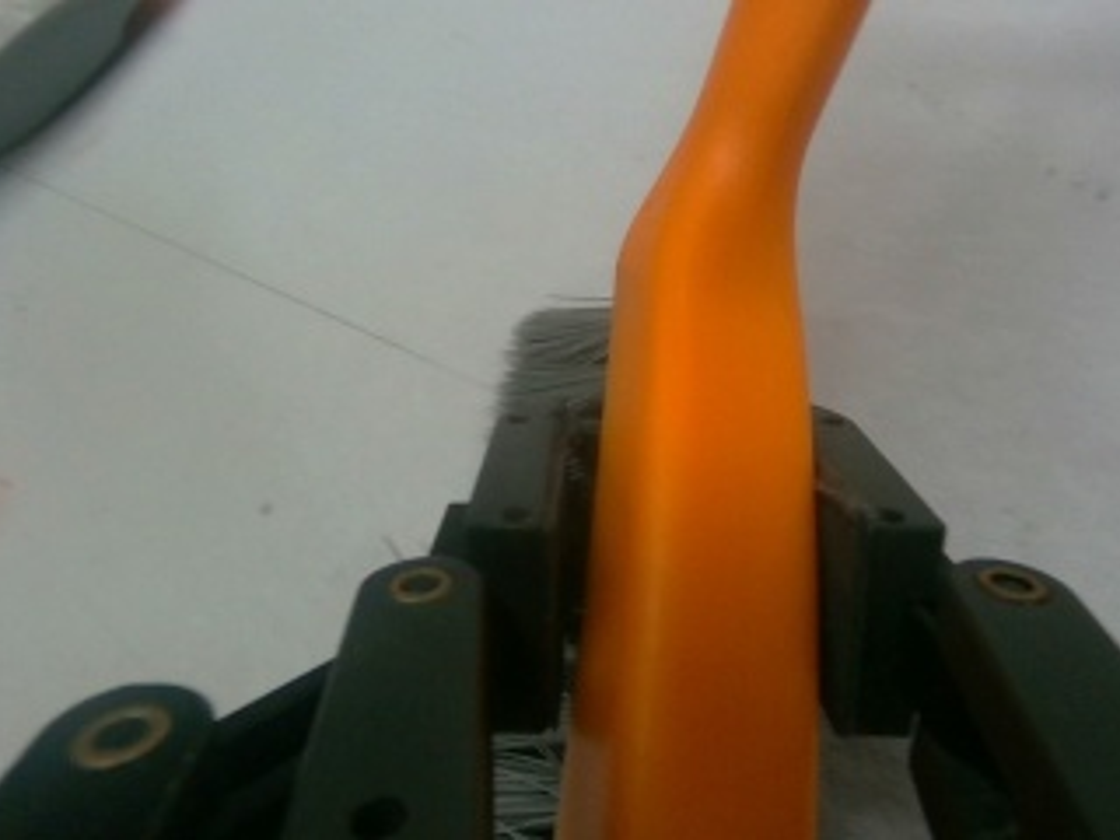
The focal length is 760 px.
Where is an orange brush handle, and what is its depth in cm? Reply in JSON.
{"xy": [691, 761], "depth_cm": 7.1}
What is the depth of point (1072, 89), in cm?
13.1
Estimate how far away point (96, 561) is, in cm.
19.2
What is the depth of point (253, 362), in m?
0.195
